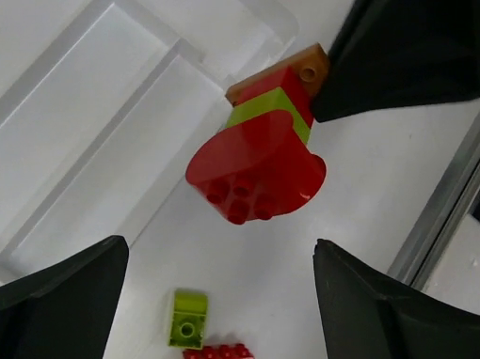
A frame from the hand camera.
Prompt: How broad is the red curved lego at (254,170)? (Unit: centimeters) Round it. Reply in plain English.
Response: Measured across, the red curved lego at (254,170) comes to 5 cm.

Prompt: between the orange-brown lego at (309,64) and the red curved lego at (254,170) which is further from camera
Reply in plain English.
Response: Between the orange-brown lego at (309,64) and the red curved lego at (254,170), the greater distance from the camera belongs to the orange-brown lego.

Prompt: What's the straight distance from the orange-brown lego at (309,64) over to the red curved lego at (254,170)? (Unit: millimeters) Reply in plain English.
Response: The orange-brown lego at (309,64) and the red curved lego at (254,170) sit about 74 mm from each other.

